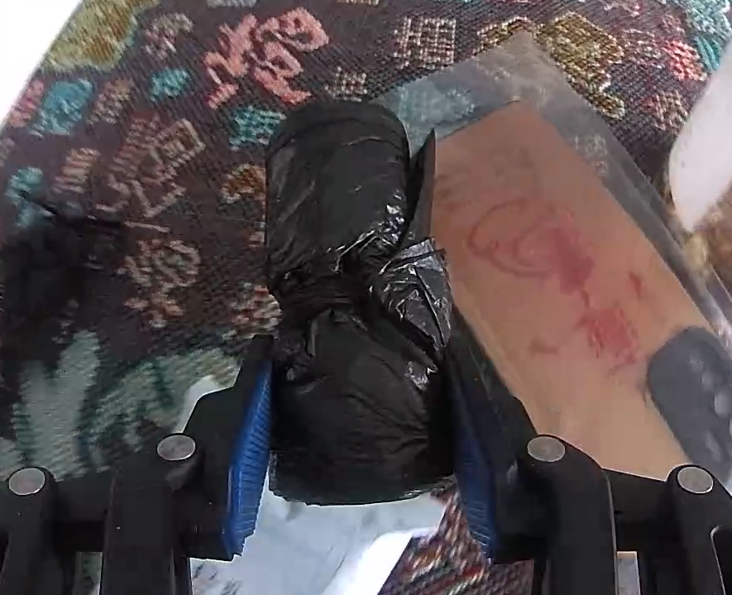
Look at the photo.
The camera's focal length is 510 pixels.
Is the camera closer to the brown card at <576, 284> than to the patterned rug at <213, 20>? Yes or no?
Yes.
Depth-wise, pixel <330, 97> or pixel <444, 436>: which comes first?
pixel <444, 436>
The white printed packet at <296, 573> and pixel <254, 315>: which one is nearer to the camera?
white printed packet at <296, 573>
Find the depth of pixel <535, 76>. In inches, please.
7.4
